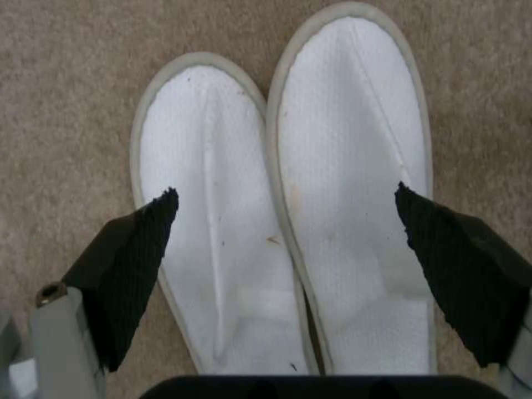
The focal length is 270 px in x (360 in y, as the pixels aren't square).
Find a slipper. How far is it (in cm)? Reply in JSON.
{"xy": [348, 132], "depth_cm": 15.8}
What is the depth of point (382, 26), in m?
0.167
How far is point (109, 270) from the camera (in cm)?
7.5
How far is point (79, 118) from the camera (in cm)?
20.0
